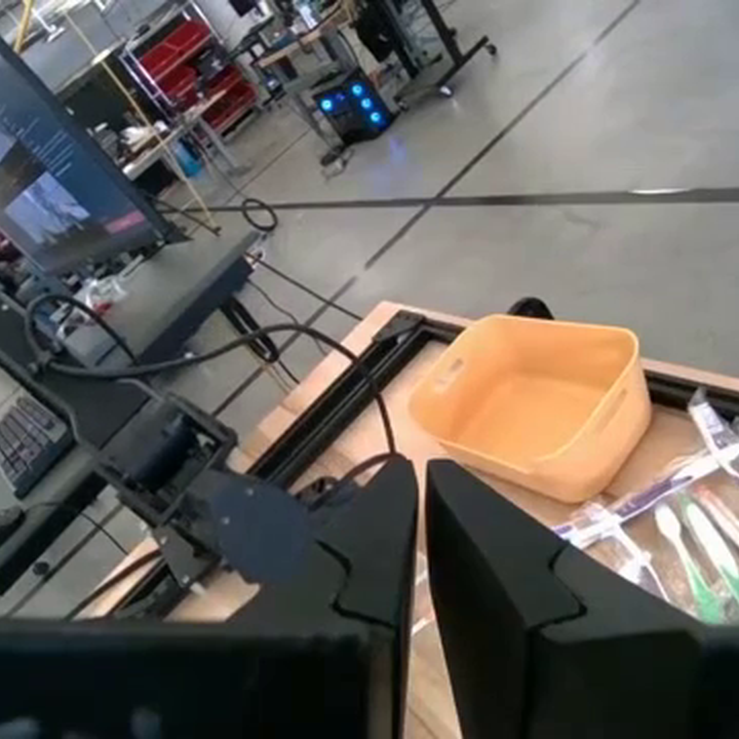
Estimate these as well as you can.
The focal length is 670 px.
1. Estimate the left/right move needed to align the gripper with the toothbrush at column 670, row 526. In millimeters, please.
211 millimeters right
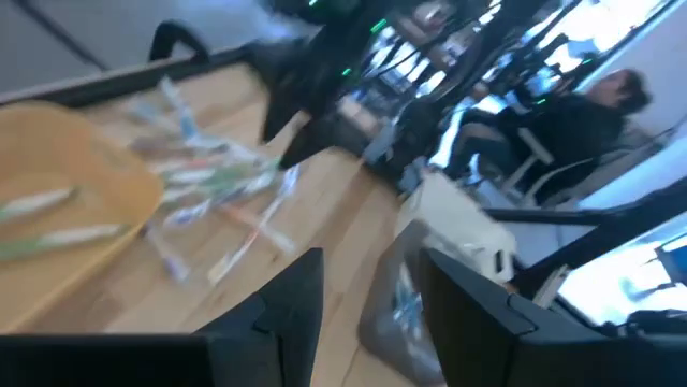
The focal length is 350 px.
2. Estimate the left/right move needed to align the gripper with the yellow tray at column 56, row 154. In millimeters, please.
296 millimeters left
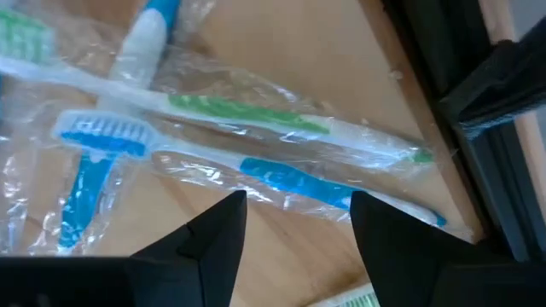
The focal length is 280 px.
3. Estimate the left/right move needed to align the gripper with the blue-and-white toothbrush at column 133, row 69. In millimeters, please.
59 millimeters left
